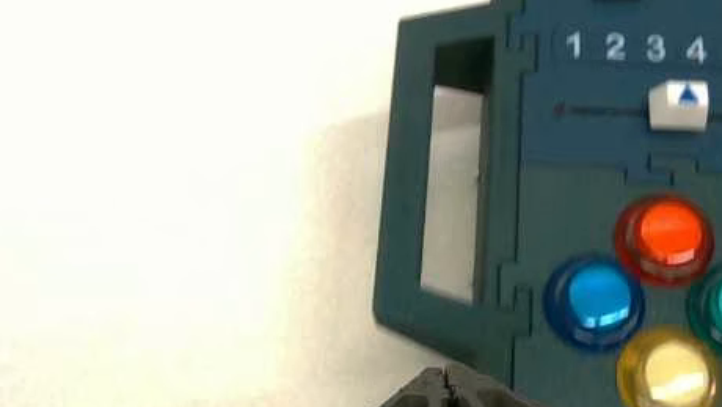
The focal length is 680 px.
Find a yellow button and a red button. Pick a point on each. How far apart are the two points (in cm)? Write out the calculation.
Yellow button: pixel (667, 374), depth ≈ 21.0 cm
Red button: pixel (663, 230), depth ≈ 22.2 cm
Difference across the image ≈ 4.6 cm
Depth difference = 22.2 - 21.0 = 1.2 cm
Distance = √(difference across the image² + depth difference²) = √(4.6² + 1.2²) = 4.8 cm
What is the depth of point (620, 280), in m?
0.218
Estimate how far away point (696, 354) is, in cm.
21.1
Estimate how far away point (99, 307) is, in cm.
31.9
